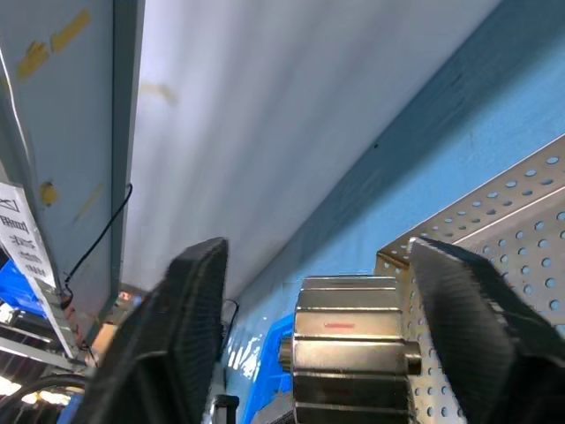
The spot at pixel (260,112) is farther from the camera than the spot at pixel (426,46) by 0.156 m.
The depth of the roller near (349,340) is 0.089 m.
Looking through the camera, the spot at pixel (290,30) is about 0.502 m away.
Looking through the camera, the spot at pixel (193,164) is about 0.786 m away.
